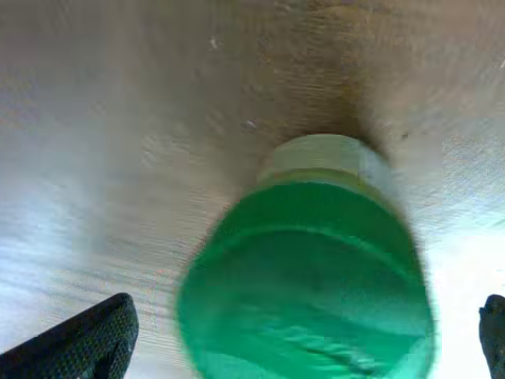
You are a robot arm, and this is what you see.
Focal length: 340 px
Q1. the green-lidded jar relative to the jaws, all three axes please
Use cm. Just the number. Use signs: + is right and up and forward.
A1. +0.0, +1.3, -1.0

